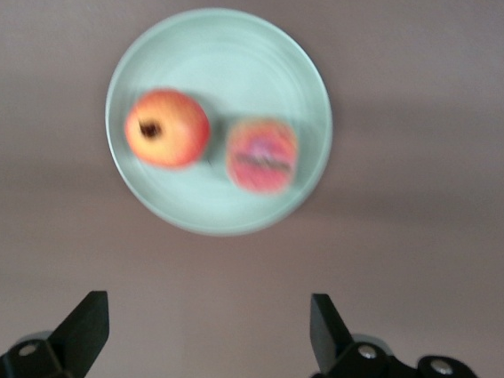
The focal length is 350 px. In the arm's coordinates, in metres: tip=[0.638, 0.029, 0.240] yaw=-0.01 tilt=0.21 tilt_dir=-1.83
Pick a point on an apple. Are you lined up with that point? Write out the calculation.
Apple: pixel (166, 128)
Going straight down, the gripper lands at: (231, 183)
Error right in the picture: about -0.055 m
Error up in the picture: about 0.054 m
Picture right, in the arm's axes = (cos(yaw), sin(yaw)) = (cos(-0.01), sin(-0.01)) = (1.000, -0.010)
Picture up, in the arm's axes = (-sin(yaw), cos(yaw)) = (0.010, 1.000)
Move = error right * picture right + error up * picture up = -0.055 * (1.000, -0.010) + 0.054 * (0.010, 1.000) = (-0.054, 0.055) m
Target = tip + move = (0.638, 0.029) + (-0.054, 0.055) = (0.584, 0.084) m
Distance to move = sqrt((-0.054)^2 + 0.055^2) = 0.077 m
Lined up (within 0.02 m)? 0.077 >= 0.02, so no
